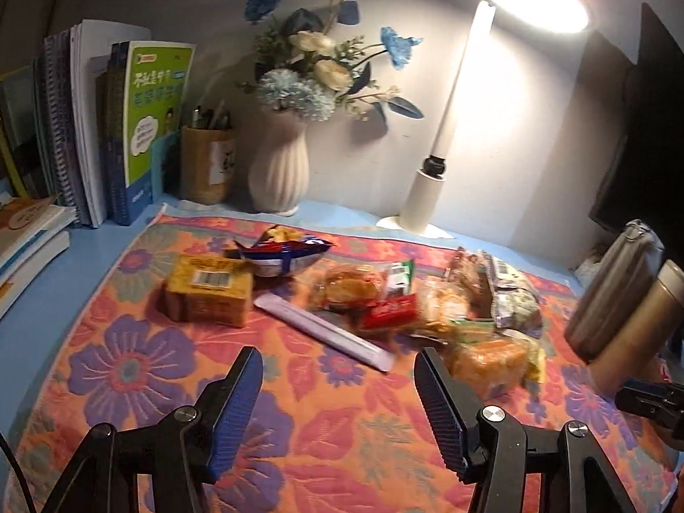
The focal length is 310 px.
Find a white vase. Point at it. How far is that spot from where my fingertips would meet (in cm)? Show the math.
Where the fingertips would meet: pixel (333, 350), depth ≈ 13.1 cm
White vase: pixel (281, 169), depth ≈ 40.6 cm
Ahead = object depth - fingertip depth = 40.6 - 13.1 = 27.5 cm
Right of the fingertips ≈ -7.3 cm
Down from the fingertips ≈ -17.7 cm
Straight-line distance = sqrt(ahead^2 + right^2 + down^2) = sqrt(27.5^2 + (-7.3)^2 + (-17.7)^2) = 33.5 cm
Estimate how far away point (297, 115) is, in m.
0.353
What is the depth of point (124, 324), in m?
0.216
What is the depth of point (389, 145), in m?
0.475
